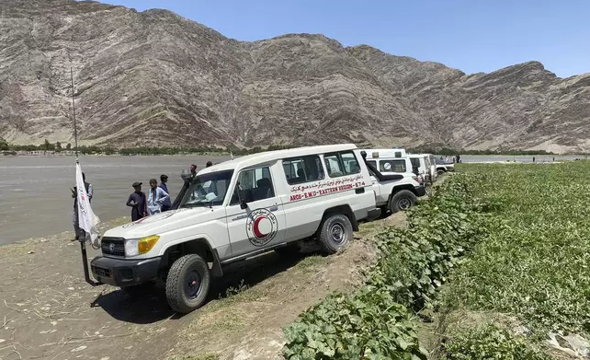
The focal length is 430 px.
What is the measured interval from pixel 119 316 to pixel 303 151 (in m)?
4.88

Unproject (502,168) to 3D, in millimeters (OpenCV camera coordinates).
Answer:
(17591, -932, 36217)

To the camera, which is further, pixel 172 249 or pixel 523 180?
pixel 523 180

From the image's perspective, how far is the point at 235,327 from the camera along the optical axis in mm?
6217

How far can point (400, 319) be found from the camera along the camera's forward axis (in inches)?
179

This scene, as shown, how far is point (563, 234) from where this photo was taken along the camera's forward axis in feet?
27.2

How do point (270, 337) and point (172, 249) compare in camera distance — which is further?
point (172, 249)

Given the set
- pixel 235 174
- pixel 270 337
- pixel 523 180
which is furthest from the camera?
pixel 523 180

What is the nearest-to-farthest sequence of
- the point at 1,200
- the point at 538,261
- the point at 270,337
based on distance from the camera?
the point at 270,337, the point at 538,261, the point at 1,200

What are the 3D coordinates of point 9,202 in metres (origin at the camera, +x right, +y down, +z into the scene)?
(-16.09, 1.25, 24.06)

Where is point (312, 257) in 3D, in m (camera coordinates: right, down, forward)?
(0.40, 1.74, 9.60)

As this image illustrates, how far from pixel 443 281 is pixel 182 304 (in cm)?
431

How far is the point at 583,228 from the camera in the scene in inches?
340

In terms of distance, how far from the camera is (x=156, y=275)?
7.05 metres

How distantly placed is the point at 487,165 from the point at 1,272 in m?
49.8

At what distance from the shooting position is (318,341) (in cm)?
381

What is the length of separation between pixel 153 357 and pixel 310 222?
14.2ft

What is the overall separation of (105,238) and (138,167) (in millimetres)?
48567

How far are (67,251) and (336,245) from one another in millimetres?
7947

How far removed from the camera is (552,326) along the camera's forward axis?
16.5 feet

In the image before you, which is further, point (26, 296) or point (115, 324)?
point (26, 296)

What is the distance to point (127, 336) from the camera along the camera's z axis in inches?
264

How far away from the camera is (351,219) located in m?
10.0
